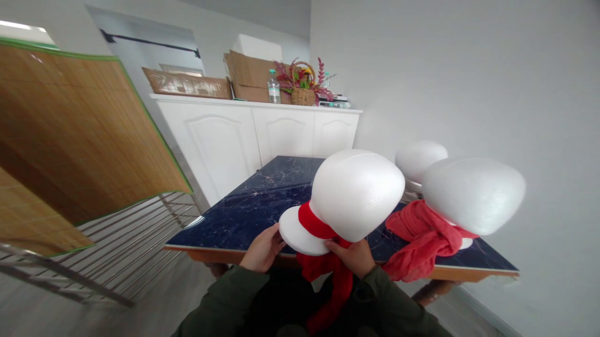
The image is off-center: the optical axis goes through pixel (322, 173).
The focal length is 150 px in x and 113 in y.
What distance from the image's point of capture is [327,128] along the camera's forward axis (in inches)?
43.72

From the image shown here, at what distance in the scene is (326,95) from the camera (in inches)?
40.43

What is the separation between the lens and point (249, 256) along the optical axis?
276mm

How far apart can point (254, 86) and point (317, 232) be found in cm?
109.2

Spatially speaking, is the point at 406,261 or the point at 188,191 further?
the point at 188,191

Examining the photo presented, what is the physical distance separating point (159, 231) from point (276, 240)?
143.7 cm

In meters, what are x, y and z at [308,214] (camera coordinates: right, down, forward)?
(-0.031, 0.120, 0.324)

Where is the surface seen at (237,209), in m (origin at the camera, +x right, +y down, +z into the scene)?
(-0.272, 0.155, 0.473)

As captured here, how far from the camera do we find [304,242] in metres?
0.29

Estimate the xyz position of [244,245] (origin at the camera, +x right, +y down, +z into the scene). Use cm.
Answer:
(-18.7, 23.1, 35.3)

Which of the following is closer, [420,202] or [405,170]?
[420,202]

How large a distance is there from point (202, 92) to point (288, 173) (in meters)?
0.66

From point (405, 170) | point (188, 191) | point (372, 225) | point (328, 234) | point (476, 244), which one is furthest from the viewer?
point (188, 191)

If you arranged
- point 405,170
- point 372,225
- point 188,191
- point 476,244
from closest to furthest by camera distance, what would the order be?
point 372,225 < point 476,244 < point 405,170 < point 188,191

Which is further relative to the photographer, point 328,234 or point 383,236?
point 383,236

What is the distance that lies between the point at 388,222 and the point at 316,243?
0.868ft

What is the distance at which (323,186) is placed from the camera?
28.0 centimetres

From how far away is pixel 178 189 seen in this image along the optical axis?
919 millimetres

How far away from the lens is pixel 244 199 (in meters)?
0.52

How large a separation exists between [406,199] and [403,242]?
0.23m

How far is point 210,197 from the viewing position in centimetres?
107.9

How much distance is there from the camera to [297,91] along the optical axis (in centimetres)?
87.3

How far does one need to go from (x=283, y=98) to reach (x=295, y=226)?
109.0 centimetres
